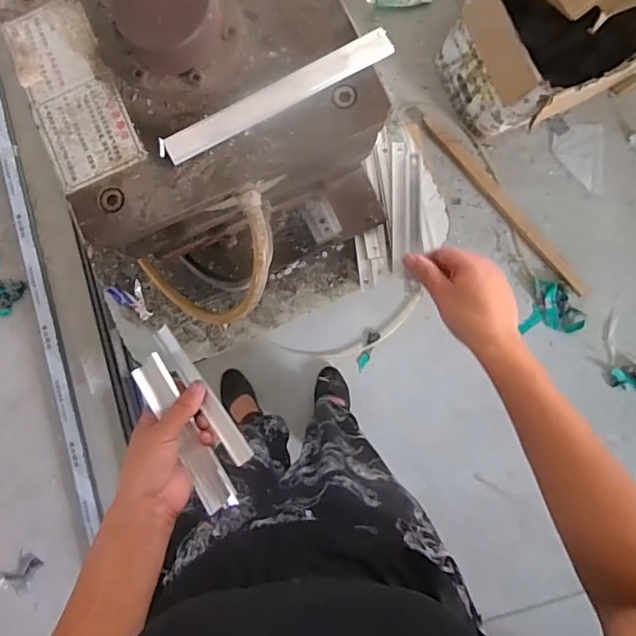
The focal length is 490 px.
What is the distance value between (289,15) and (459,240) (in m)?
1.29

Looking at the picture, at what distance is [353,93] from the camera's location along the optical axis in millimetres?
316

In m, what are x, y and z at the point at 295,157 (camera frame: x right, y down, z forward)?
(-0.016, -0.108, 0.318)

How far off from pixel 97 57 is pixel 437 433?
1418mm

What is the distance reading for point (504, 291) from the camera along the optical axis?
1.591 ft

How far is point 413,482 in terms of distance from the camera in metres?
1.55

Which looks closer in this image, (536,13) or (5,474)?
(536,13)

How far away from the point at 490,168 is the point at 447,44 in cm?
38.3

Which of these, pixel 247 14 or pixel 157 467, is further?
pixel 157 467

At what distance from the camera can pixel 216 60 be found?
11.99 inches

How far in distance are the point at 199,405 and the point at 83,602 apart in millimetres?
180

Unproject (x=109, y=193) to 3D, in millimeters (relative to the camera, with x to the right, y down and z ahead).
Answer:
(-141, -84, 310)

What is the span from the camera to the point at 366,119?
31.5 centimetres

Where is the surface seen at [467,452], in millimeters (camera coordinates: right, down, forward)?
(415, 371, 1518)

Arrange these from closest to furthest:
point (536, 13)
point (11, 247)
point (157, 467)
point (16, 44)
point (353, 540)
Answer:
point (16, 44) → point (157, 467) → point (353, 540) → point (536, 13) → point (11, 247)

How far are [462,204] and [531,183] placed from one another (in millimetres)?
196

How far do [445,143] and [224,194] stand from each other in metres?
1.31

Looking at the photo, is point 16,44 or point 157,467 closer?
point 16,44

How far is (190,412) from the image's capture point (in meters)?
0.48

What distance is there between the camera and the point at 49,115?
0.31 metres

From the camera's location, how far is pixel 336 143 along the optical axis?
0.32 meters

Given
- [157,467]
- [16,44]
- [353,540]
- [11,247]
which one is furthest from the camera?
[11,247]

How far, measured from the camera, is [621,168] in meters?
1.53
